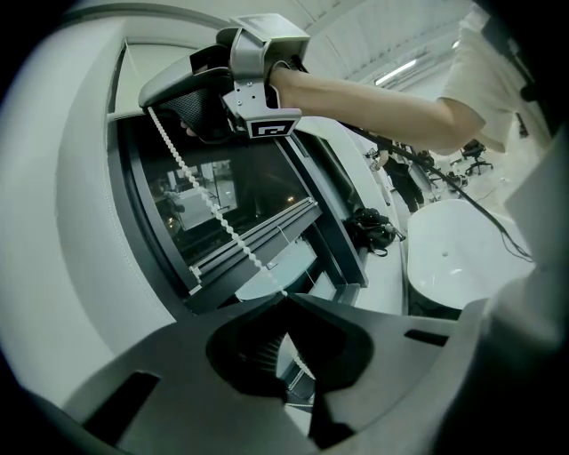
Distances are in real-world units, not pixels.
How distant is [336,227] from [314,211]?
16.2 centimetres

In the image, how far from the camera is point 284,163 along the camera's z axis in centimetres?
62.5

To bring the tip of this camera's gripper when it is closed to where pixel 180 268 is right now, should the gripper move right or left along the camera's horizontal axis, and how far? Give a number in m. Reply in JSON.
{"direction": "left", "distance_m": 0.251}

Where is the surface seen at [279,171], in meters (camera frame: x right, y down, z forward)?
(-0.021, -0.258, 0.595)

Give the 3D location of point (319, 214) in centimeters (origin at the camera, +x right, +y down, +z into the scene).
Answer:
(18.8, -6.7, 69.1)

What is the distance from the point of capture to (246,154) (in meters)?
0.51

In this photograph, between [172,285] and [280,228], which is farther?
[280,228]

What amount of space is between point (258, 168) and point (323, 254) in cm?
62.9

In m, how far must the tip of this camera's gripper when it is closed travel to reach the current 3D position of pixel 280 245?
0.37

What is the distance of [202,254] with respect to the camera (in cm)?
31.5

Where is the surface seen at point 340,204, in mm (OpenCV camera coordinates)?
(585, -235, 1327)

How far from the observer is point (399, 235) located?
90.9cm

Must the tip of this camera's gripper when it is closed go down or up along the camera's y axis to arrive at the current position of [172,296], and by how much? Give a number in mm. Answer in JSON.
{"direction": "down", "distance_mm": 94}

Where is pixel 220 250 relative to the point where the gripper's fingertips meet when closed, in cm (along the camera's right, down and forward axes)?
(-18.3, 1.0, 23.8)

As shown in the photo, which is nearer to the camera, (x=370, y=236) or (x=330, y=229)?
(x=330, y=229)

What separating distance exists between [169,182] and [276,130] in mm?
361

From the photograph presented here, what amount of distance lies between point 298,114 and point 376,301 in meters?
0.94

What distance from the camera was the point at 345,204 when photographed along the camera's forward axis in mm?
1397

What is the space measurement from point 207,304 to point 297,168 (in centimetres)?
67.0

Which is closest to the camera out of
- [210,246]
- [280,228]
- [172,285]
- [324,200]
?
[172,285]

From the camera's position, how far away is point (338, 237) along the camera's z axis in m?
0.72

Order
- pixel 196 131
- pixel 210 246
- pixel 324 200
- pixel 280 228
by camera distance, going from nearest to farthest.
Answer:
pixel 196 131 < pixel 210 246 < pixel 280 228 < pixel 324 200

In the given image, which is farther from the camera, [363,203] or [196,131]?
[363,203]

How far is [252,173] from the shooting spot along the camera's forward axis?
0.50 m

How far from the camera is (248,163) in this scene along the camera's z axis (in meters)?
0.50

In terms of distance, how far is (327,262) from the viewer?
84.0 centimetres

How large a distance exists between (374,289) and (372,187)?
899 mm
